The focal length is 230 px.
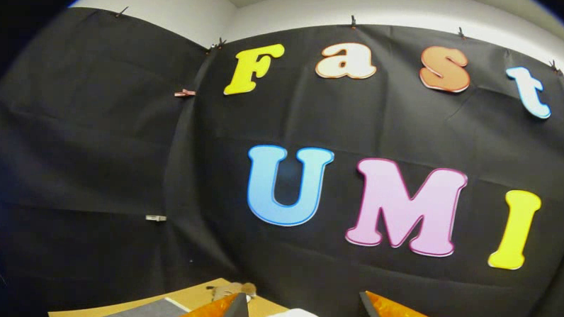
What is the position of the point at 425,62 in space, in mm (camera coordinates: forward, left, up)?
(705, -521, 461)

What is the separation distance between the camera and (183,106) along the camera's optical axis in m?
1.251

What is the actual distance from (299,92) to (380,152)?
43.7 centimetres

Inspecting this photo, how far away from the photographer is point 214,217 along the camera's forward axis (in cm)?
98.5

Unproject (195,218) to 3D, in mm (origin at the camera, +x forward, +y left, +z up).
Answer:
(1037, 428, -314)

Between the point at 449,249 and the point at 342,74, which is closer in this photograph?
the point at 449,249

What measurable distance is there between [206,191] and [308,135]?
0.556m

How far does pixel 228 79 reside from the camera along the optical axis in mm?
1171

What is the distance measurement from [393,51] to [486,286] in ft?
3.444

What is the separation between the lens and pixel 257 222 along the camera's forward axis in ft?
2.831

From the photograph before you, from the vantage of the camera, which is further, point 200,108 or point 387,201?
point 200,108

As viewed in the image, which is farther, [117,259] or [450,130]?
[117,259]

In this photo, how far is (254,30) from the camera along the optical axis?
1266 mm

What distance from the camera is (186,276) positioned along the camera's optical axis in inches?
38.40

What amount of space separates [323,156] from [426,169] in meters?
0.349

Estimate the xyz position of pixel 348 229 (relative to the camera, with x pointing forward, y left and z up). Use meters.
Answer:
(0.687, -0.213, -0.256)

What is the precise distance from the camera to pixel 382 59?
0.788m

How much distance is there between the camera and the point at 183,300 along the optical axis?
623 millimetres

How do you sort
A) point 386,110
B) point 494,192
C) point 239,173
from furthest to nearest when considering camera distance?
point 239,173
point 386,110
point 494,192

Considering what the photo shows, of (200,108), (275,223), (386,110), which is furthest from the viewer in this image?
(200,108)

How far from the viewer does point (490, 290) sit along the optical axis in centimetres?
39.1

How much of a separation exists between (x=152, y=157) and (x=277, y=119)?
0.667 m

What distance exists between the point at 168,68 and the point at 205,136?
57.7 cm
